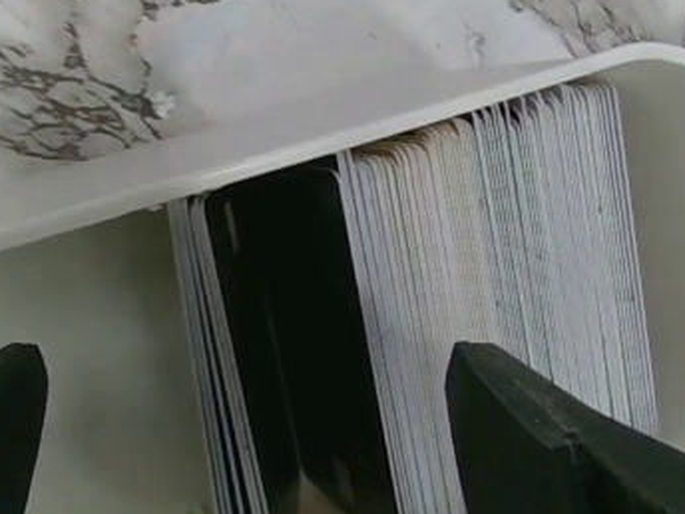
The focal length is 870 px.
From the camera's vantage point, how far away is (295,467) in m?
0.204

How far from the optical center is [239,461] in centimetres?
17.0

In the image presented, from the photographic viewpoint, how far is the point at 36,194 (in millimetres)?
169

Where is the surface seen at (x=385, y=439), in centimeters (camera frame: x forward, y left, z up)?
(17.2, -0.8, -3.6)

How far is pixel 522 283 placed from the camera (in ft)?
0.595

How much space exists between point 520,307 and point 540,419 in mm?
77

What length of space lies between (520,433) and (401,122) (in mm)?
64

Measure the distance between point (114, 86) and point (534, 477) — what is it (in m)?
0.133

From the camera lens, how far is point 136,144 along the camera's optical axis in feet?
0.648

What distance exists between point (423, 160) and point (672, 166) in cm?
5.8

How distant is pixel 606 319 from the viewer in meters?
0.192

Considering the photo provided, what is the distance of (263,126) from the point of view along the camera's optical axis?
0.205 meters

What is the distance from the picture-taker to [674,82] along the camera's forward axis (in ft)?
0.585

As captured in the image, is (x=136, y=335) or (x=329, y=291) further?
(x=136, y=335)

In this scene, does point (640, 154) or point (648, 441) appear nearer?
point (648, 441)

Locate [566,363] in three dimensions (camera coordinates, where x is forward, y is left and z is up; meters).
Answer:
(0.189, -0.048, -0.023)

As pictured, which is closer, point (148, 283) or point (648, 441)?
point (648, 441)

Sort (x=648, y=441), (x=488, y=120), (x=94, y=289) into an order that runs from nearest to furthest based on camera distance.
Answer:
(x=648, y=441) < (x=488, y=120) < (x=94, y=289)

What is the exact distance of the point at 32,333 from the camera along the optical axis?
19.1cm

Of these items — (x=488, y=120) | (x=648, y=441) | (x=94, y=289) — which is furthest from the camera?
(x=94, y=289)

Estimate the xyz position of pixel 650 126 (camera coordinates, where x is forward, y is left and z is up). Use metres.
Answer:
(0.187, -0.065, 0.028)

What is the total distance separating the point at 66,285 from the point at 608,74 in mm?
126

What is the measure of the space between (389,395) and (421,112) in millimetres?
56
